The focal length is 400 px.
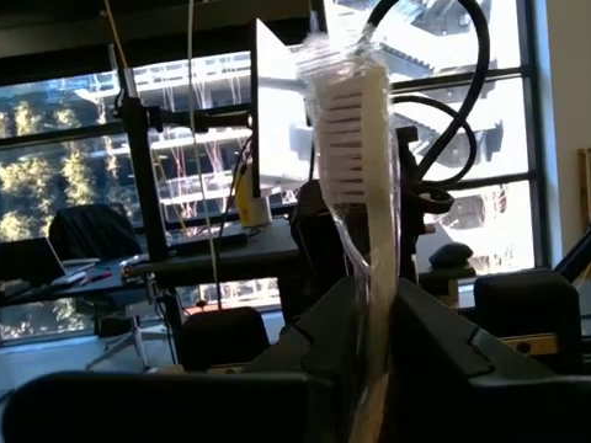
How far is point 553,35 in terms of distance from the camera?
257.3 cm

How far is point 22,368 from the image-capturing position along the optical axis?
3.036m

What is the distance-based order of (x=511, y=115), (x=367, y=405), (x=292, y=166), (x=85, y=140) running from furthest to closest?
(x=85, y=140)
(x=511, y=115)
(x=292, y=166)
(x=367, y=405)

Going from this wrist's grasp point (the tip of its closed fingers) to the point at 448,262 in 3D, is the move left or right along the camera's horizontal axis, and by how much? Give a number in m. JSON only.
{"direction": "right", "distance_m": 0.322}

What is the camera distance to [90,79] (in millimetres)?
3095

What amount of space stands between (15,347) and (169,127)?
3.381 meters

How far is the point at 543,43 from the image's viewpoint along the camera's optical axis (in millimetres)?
2632

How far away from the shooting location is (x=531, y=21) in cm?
273.8

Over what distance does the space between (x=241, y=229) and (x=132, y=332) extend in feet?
7.193

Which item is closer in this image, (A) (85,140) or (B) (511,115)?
(B) (511,115)

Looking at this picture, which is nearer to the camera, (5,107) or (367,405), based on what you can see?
(367,405)

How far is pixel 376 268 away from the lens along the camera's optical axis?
88 millimetres

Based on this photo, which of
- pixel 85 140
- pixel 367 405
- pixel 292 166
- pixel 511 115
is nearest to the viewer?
pixel 367 405

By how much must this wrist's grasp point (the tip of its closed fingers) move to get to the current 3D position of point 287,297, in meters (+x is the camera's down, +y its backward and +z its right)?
(0.158, -0.833, -0.037)

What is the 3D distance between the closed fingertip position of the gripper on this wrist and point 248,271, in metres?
0.841

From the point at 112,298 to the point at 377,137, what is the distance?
3.027 m

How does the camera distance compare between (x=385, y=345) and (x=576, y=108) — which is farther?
(x=576, y=108)

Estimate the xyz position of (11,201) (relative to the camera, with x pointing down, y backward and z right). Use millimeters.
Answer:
(-156, -3316, -2206)

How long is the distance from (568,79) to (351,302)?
3305 millimetres

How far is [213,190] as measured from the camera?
10.049 ft

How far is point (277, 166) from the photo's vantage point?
980 millimetres

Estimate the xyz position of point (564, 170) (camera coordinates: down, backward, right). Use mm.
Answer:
(-371, -2701, 1949)

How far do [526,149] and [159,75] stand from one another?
283.4 cm

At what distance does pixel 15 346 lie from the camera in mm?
3532

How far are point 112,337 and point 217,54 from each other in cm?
228.9

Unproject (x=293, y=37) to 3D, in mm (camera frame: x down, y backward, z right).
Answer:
(-1258, -2743, -6)

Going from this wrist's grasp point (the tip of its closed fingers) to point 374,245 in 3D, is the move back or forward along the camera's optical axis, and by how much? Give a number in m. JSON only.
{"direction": "back", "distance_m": 0.019}
